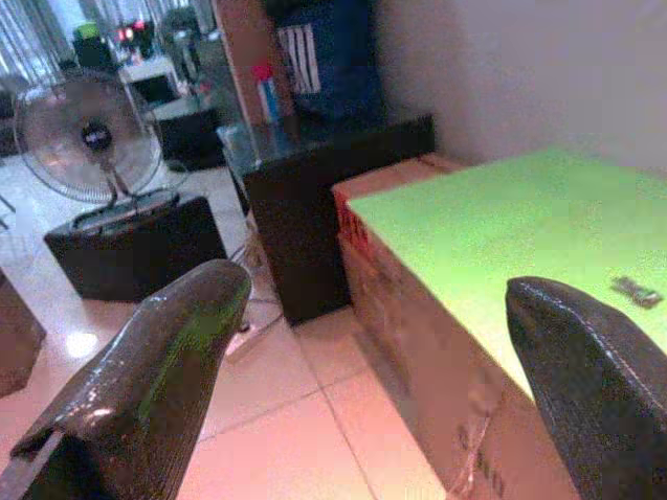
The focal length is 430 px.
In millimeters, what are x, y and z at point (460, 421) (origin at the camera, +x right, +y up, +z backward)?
(176, -239, -588)

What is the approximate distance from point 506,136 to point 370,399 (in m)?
0.649

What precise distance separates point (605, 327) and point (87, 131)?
1473mm

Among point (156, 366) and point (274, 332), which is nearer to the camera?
point (156, 366)

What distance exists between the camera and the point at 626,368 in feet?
0.206

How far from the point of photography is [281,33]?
1131 millimetres

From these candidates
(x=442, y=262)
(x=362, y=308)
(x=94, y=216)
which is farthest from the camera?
(x=94, y=216)

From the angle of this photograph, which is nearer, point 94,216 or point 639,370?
point 639,370

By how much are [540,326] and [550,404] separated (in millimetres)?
15

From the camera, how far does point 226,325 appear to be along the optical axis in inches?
3.43

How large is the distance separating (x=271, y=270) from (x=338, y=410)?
1.232 ft

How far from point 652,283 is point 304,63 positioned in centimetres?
95.7

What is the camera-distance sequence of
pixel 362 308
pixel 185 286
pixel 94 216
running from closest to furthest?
pixel 185 286, pixel 362 308, pixel 94 216

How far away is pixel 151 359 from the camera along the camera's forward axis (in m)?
0.064

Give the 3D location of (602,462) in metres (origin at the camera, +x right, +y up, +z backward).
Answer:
(0.044, -0.035, -0.068)

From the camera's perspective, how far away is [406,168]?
1.020m

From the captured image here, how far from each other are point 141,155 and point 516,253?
48.46 inches

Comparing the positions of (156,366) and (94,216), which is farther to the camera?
(94,216)

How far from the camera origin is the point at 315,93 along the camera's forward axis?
3.796 feet

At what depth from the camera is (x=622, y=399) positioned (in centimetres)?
6.3

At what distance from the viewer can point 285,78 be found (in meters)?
1.213

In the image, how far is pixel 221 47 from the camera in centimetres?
127.2

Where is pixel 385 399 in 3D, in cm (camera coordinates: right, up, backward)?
(11.9, -34.4, -97.2)
